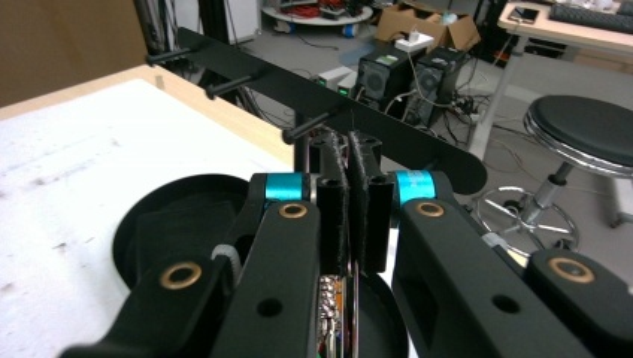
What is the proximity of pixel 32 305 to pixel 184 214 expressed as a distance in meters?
0.15

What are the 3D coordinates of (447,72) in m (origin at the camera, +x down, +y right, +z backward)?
(-0.509, 0.627, -1.548)

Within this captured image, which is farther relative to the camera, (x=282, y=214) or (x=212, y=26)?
(x=212, y=26)

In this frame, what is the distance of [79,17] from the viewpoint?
151.2 cm

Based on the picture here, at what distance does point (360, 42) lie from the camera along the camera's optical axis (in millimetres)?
2701

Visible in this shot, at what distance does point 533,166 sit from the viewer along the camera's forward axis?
1.56 metres

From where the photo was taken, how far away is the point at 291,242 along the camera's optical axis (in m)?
0.06

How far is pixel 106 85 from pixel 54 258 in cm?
41.7

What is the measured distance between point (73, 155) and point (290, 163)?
291 mm

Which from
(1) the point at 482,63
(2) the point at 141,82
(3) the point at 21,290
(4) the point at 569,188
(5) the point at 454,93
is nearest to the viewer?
(3) the point at 21,290

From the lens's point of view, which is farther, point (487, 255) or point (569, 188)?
point (569, 188)

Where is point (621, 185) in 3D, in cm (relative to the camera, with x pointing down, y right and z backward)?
(3.2, 137.2, -144.8)

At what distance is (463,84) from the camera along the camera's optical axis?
2125 millimetres

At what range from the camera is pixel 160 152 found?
17.59 inches

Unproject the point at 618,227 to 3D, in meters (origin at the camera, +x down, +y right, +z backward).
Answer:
(0.202, 1.248, -1.330)

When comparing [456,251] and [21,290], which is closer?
[456,251]

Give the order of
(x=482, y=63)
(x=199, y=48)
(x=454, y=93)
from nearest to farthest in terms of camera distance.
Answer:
(x=199, y=48), (x=454, y=93), (x=482, y=63)

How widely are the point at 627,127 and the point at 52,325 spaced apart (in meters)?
1.14

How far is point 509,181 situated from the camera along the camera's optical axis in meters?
1.47

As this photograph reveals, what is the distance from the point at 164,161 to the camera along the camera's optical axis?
0.43 m

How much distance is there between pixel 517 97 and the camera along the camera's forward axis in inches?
78.43

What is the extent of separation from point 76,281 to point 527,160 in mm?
1831

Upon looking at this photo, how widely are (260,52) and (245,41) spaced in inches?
5.19
